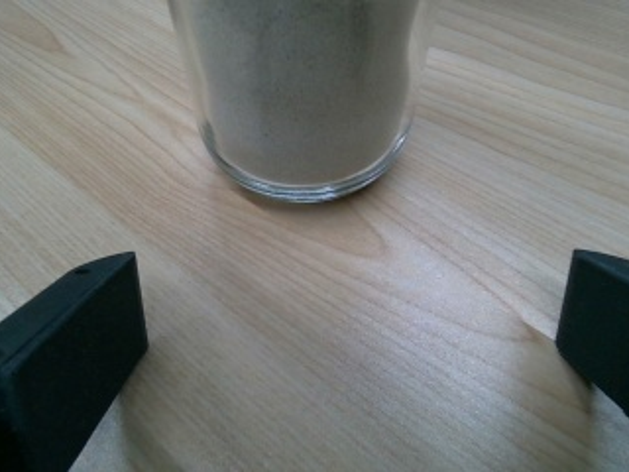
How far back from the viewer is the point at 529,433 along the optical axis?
0.087m

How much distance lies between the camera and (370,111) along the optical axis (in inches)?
4.06

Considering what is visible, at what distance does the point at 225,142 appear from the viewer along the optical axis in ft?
0.369

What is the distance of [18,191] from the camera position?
0.405ft

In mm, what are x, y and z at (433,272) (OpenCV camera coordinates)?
(31, 9, 111)

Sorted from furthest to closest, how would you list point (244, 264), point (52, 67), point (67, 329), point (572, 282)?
point (52, 67) → point (244, 264) → point (572, 282) → point (67, 329)

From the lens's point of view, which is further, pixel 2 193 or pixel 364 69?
pixel 2 193

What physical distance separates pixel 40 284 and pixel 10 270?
1.0 cm

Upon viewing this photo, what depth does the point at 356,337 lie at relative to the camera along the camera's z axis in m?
0.099

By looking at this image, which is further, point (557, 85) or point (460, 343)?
point (557, 85)

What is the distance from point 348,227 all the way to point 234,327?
0.136ft

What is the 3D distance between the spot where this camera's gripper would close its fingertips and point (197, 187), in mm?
49

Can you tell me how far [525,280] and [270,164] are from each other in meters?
0.073

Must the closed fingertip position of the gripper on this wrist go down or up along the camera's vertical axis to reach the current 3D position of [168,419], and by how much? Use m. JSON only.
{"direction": "down", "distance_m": 0.031}

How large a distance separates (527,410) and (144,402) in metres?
0.081

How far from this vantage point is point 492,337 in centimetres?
10.0

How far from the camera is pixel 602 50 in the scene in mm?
182

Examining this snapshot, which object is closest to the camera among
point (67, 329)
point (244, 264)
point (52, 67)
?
point (67, 329)

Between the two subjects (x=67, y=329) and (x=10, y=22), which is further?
(x=10, y=22)

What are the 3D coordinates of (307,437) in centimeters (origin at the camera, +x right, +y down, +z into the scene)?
(-0.1, 4.1, 8.6)

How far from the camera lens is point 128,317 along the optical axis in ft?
0.248

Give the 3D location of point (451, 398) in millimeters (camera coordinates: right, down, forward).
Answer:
(29, 35, 91)

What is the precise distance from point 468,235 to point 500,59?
97mm

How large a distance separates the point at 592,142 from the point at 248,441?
14.2 centimetres

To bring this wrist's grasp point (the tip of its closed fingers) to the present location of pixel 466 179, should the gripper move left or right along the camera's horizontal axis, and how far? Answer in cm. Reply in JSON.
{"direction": "right", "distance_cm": 3.9}

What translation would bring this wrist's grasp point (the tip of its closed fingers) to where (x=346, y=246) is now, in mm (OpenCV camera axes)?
(1, -4, 2)

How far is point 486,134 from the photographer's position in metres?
0.145
